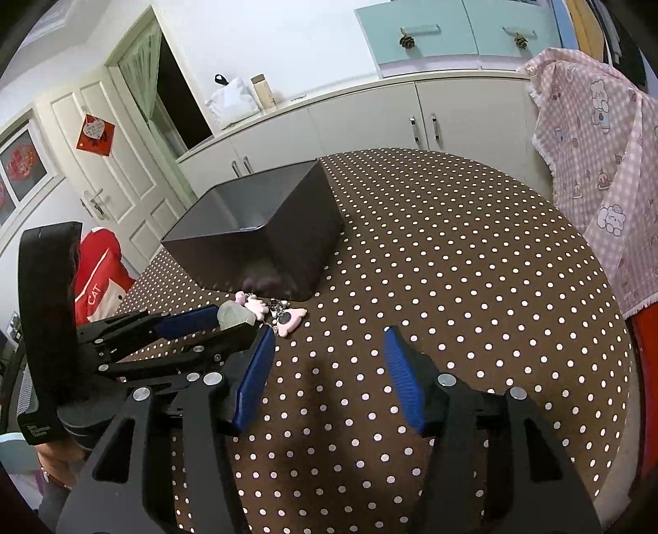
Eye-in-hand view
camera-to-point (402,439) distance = 10 centimeters.
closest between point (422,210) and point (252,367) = Point (252,367).
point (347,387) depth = 13 centimeters.
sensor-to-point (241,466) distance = 11 centimeters.
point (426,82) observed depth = 58 centimeters.
